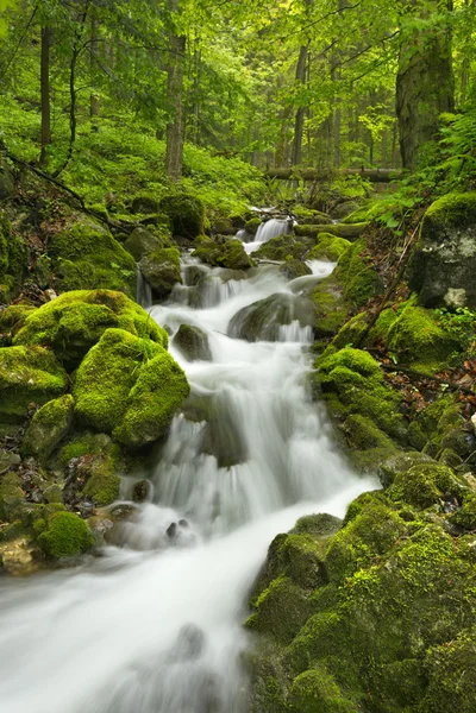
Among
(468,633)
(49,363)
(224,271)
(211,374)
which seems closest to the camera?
(468,633)

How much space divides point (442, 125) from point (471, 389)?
572cm

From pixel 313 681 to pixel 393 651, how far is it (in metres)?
0.39

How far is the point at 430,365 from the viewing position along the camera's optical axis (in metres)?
5.31

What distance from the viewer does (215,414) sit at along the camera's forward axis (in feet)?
17.8

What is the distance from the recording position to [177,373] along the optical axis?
17.1 feet

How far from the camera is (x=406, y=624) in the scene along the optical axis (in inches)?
79.1

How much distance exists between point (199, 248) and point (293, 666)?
30.8 feet

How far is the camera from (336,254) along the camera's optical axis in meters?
10.6

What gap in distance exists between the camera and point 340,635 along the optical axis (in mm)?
2141

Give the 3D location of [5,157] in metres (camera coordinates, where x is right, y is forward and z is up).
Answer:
(-4.03, 7.62, 3.45)

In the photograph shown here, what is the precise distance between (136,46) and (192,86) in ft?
15.5

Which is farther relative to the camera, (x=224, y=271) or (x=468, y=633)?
(x=224, y=271)

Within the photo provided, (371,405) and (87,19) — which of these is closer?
(371,405)

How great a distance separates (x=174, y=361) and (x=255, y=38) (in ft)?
22.2

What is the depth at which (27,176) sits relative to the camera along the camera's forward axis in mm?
8141

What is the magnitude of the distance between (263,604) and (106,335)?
3.74 m

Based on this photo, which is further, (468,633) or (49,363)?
(49,363)

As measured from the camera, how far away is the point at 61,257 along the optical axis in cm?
733

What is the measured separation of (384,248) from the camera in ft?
26.1

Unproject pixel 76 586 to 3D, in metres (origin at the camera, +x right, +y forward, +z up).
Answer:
(-1.23, 3.37, -1.76)

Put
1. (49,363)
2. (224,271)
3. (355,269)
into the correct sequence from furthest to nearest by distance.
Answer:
(224,271) → (355,269) → (49,363)

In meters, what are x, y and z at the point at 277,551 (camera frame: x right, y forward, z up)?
(0.26, 2.93, -1.30)
